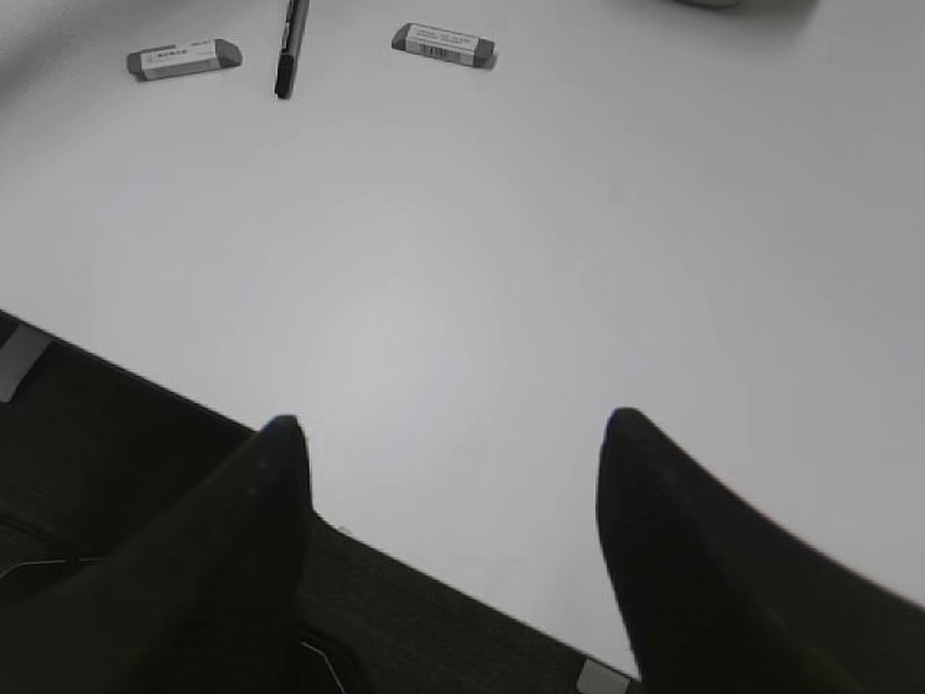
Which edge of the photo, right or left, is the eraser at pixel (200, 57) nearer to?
left
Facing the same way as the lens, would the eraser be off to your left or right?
left
